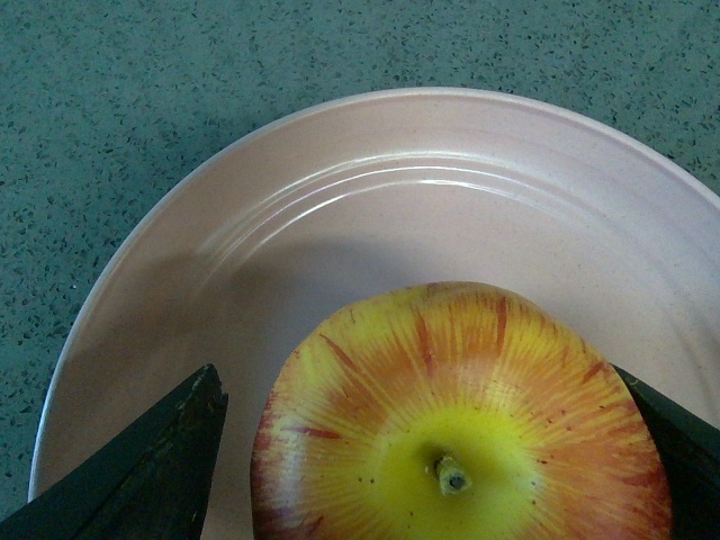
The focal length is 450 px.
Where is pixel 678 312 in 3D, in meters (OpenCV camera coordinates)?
(0.094, 0.010, 0.131)

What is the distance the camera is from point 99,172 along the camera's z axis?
16.6 centimetres

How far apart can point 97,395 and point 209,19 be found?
0.16 m

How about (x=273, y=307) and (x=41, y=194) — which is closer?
(x=273, y=307)

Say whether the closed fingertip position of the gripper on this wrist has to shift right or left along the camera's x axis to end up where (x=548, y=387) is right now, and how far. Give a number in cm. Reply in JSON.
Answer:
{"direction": "right", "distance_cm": 2.1}

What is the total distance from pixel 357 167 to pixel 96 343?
0.09m

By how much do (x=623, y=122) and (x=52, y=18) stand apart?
0.792 ft

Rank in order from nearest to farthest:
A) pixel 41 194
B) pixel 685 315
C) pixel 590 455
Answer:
pixel 590 455 → pixel 685 315 → pixel 41 194

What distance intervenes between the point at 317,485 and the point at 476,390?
0.03 metres

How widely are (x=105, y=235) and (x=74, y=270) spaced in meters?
0.01

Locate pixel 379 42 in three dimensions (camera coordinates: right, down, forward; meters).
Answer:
(0.008, -0.098, 0.186)

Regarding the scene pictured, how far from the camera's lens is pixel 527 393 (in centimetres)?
7.0

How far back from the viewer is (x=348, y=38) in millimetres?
187

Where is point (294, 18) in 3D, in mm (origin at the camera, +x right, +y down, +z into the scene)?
(-28, -111, 191)

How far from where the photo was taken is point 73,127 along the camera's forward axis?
0.17m

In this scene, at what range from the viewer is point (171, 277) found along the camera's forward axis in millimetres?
128

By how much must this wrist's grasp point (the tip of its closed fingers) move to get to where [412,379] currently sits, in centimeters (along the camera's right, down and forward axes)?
(-0.1, -0.5, -3.1)

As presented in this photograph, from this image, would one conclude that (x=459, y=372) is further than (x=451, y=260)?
No

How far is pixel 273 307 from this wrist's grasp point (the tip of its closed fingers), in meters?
0.05

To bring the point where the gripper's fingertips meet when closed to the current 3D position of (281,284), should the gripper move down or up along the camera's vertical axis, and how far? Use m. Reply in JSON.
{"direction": "up", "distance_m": 0.019}

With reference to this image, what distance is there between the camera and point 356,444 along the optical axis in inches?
2.68

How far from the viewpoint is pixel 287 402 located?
7.4 centimetres

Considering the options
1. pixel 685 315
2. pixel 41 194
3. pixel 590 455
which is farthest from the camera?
pixel 41 194

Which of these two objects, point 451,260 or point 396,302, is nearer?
point 396,302

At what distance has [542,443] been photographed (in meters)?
0.07

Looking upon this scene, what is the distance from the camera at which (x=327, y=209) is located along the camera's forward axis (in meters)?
0.14

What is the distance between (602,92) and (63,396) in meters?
0.21
